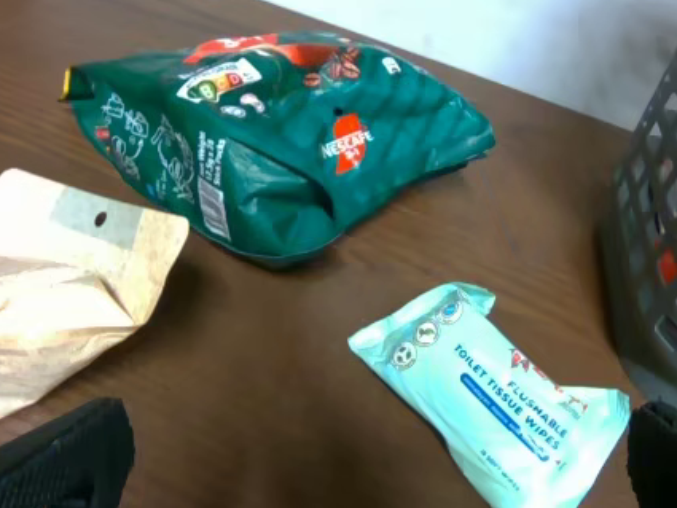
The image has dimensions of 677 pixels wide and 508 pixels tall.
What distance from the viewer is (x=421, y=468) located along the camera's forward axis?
0.240 metres

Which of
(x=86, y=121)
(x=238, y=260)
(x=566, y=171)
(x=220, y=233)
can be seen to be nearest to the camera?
(x=220, y=233)

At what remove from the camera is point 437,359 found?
240mm

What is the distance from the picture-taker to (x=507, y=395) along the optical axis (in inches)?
8.69

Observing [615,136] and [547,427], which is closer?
[547,427]

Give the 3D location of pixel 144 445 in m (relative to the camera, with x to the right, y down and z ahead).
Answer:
(-0.081, 0.080, 0.225)

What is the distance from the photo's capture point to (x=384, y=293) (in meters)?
0.313

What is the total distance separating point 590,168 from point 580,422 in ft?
1.118

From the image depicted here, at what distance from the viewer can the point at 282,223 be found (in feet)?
0.880

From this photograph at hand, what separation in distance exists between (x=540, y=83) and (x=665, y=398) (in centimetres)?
39.8

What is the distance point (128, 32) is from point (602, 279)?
453 millimetres

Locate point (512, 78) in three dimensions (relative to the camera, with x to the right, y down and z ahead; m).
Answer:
(0.199, -0.201, 0.574)

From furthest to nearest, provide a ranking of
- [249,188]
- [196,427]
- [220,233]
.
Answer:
[220,233], [249,188], [196,427]

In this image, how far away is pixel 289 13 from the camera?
582mm

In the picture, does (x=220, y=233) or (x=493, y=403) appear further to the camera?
(x=220, y=233)

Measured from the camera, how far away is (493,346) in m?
0.231

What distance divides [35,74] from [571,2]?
0.492 meters

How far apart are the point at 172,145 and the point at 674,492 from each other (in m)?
0.267

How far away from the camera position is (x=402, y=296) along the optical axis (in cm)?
31.3

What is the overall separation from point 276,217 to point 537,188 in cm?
26.9

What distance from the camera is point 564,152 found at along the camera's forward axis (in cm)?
49.6

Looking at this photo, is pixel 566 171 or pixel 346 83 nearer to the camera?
pixel 346 83

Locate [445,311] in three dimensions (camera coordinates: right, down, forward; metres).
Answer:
(0.052, 0.028, 0.250)
